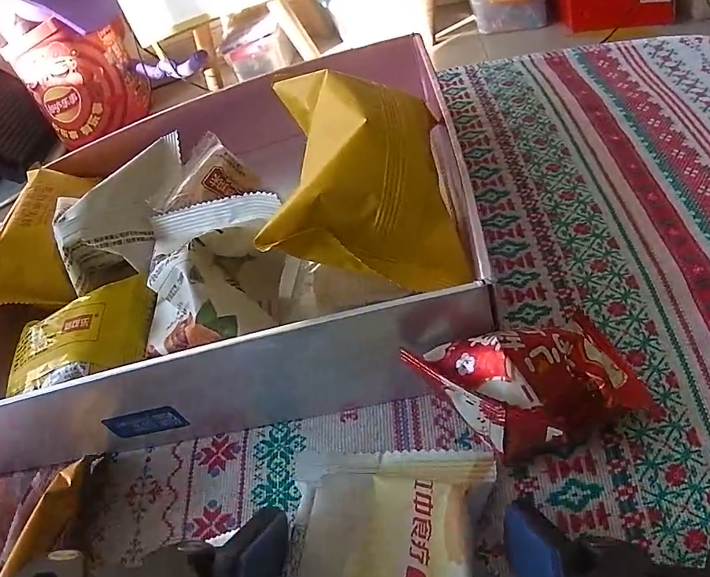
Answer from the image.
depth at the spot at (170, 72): 117.6 centimetres.
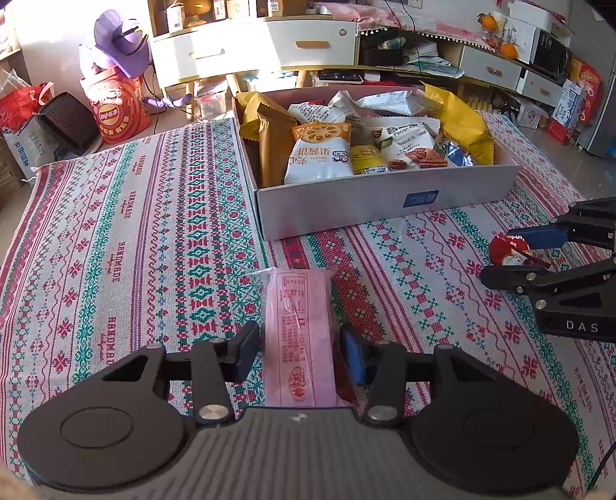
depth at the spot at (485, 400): 5.7 centimetres.
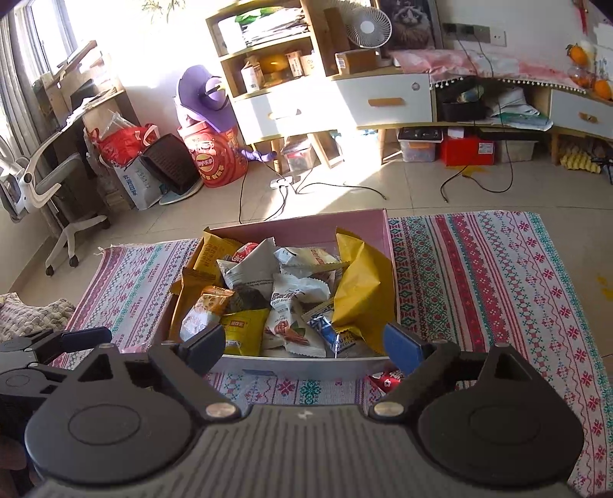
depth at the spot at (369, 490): 3.4 centimetres.
